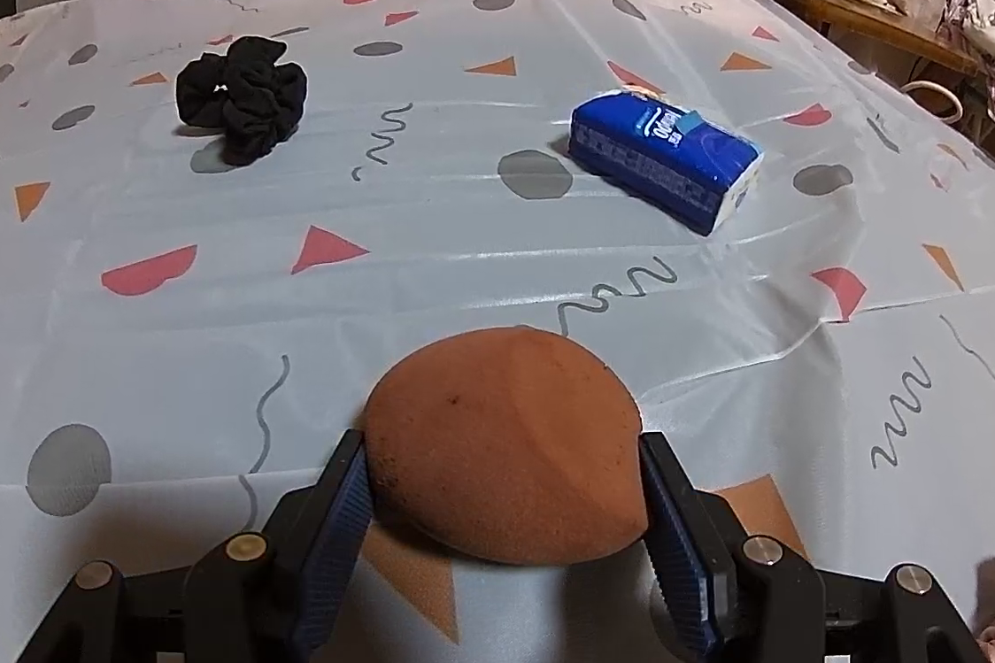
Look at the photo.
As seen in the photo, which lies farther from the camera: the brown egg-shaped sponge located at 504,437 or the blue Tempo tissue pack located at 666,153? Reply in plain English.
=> The blue Tempo tissue pack, it's more distant.
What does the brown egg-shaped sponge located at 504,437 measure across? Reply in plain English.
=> I'd estimate 5.3 cm.
